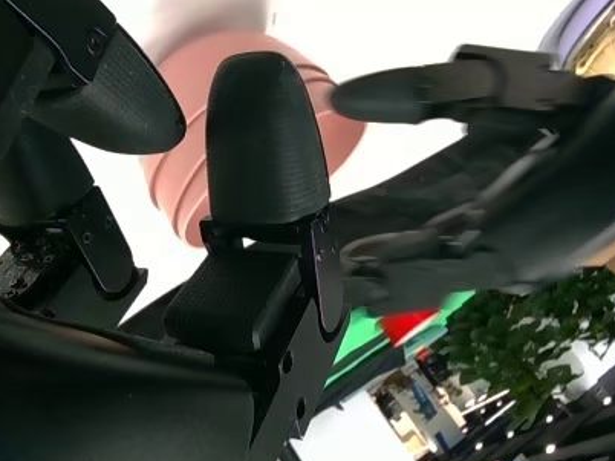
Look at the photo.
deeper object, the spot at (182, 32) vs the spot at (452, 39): The spot at (452, 39)
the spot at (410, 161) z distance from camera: 29.7 inches
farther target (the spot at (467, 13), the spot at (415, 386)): The spot at (415, 386)
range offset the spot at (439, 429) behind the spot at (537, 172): 203.8 inches
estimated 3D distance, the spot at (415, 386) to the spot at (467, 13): 207.7 inches
